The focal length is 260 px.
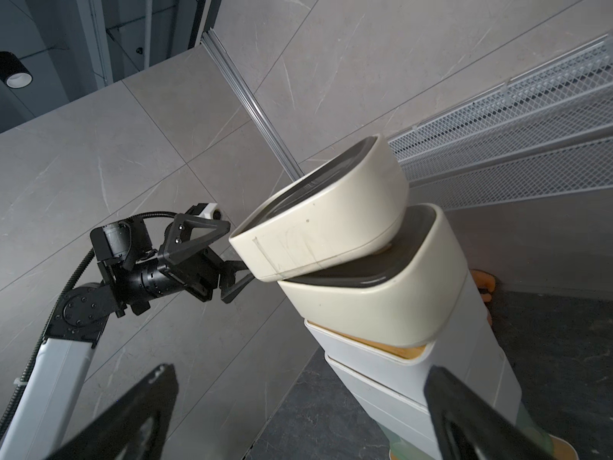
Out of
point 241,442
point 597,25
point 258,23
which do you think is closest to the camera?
point 597,25

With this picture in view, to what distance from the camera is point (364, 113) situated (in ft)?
2.028

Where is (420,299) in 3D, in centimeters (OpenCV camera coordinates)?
(8.6, 4.8, 19.4)

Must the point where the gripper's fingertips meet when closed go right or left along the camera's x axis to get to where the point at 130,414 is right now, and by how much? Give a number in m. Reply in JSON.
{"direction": "left", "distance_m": 0.048}

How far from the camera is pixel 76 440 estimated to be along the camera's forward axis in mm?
61

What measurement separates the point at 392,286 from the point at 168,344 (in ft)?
2.282

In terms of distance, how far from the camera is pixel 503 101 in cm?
41.9

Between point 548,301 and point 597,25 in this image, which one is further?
point 548,301

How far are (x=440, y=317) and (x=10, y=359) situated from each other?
80.8cm

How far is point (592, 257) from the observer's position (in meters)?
0.488

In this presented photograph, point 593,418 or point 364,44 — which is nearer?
point 593,418

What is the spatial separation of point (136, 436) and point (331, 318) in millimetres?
204

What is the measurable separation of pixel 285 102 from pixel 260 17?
193mm

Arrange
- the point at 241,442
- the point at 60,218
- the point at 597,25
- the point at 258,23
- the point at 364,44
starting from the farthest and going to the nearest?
the point at 241,442 > the point at 258,23 > the point at 60,218 > the point at 364,44 > the point at 597,25

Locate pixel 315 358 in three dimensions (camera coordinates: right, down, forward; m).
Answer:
(0.027, 0.384, 0.827)

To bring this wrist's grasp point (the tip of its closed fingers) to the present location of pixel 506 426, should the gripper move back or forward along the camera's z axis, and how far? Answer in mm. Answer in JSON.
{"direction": "back", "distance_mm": 30}

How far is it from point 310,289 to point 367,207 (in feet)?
0.324

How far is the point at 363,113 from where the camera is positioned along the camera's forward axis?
61.8 centimetres

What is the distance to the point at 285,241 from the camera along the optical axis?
247 millimetres

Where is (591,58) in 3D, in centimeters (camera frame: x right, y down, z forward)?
(36.6, -20.4, 33.4)

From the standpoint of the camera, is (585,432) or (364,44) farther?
(364,44)

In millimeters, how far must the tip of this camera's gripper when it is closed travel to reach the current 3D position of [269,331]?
791

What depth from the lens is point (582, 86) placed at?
35.0 centimetres

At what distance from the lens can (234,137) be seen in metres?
0.819

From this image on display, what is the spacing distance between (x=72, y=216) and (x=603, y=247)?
1.087 m

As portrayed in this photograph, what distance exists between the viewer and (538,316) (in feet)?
1.750

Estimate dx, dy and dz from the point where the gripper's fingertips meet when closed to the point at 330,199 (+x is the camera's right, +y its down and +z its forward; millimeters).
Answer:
(19, -74, 112)
